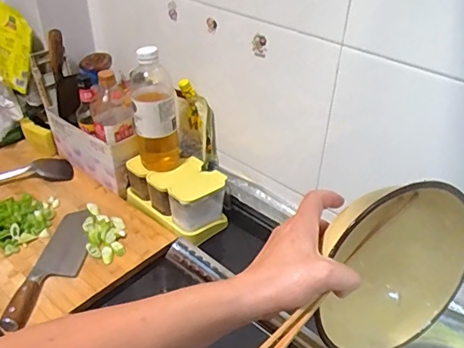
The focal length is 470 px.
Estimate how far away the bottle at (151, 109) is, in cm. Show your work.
Opposite edges: (146, 45), (165, 171)
True span ≈ 24.9 cm
Span in the image = √((165 - 146)² + (171 - 45)²) = 127 px
Depth = focal length × true span / span in the image = 470 × 24.9 / 127 = 92.1 cm
